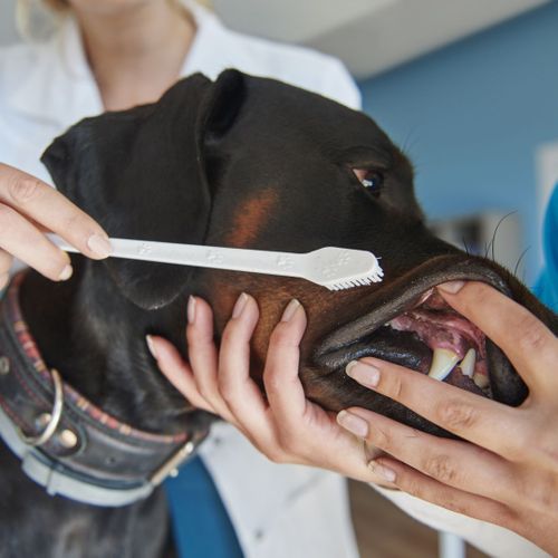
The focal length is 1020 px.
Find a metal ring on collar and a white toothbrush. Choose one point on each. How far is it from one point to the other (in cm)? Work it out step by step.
Metal ring on collar: at (51, 417), depth ≈ 56.9 cm
White toothbrush: at (255, 261), depth ≈ 51.9 cm
Gap in the image plane ≈ 14.3 cm
Depth gap = 56.9 - 51.9 = 5.0 cm
Distance = √(gap in the image plane² + depth gap²) = √(14.3² + 5.0²) = 15.1 cm
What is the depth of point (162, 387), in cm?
61.4
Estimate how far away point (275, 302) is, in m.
0.55
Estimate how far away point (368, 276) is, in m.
0.50
